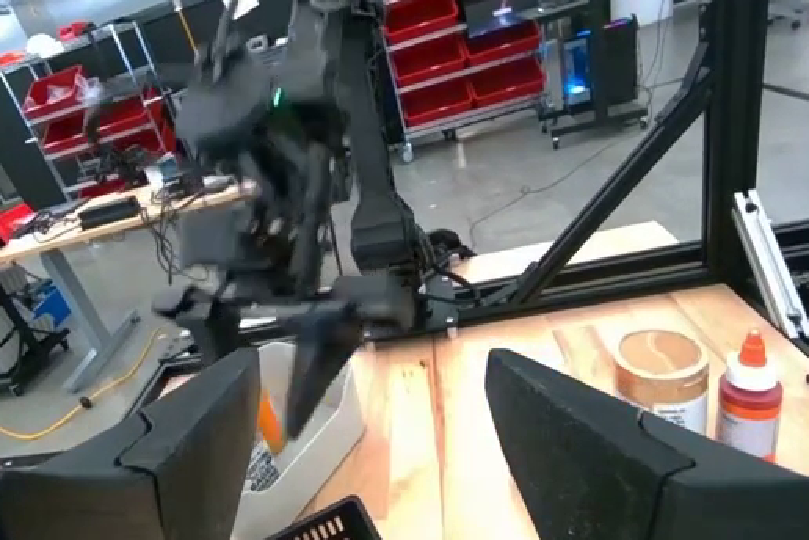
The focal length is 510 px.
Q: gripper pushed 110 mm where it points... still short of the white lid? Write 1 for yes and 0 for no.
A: 1
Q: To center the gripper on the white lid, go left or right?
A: Relative to the end effector, the white lid falls on the right.
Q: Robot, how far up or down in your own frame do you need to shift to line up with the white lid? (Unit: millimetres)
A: In the wrist camera image, the vertical offset of the white lid from the gripper's pointing line is 120 mm down.
